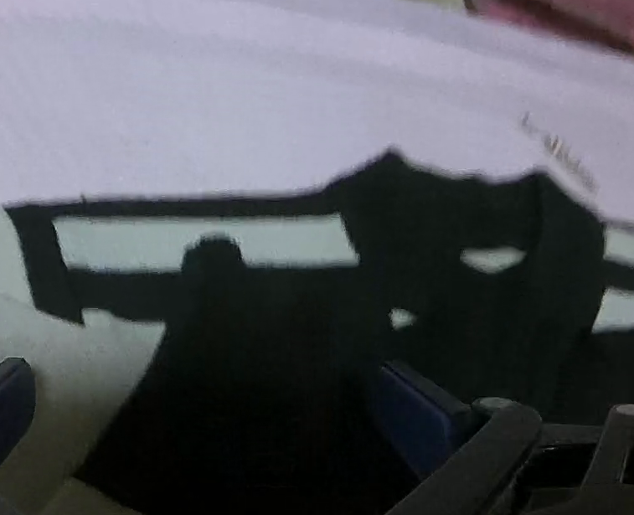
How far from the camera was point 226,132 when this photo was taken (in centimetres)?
26.0

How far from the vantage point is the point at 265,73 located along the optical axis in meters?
0.295

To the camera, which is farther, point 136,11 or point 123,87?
point 136,11

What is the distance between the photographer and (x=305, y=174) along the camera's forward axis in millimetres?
259

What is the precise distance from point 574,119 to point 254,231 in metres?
0.267

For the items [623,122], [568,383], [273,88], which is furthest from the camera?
[623,122]

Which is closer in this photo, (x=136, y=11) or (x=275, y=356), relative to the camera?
(x=275, y=356)

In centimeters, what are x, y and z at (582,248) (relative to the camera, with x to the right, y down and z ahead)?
(13.4, -0.3, 29.6)

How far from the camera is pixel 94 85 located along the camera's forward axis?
0.250 metres

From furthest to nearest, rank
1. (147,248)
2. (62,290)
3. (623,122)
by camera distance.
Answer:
(623,122), (147,248), (62,290)

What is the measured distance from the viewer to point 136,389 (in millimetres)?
172

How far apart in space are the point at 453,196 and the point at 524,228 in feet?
0.132

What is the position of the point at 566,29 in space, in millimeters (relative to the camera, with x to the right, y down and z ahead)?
(403, -343, 882)

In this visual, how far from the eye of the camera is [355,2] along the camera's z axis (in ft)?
1.233

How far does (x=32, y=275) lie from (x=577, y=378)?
0.211 metres

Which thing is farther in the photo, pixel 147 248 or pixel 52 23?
pixel 52 23

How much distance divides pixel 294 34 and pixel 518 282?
17.6 centimetres

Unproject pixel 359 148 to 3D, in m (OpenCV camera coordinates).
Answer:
(0.020, -0.049, 0.284)

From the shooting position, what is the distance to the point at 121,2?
11.51 inches

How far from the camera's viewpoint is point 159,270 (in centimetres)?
20.0

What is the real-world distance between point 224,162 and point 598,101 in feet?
1.018

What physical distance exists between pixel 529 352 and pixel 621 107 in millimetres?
285

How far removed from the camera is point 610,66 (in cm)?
47.1
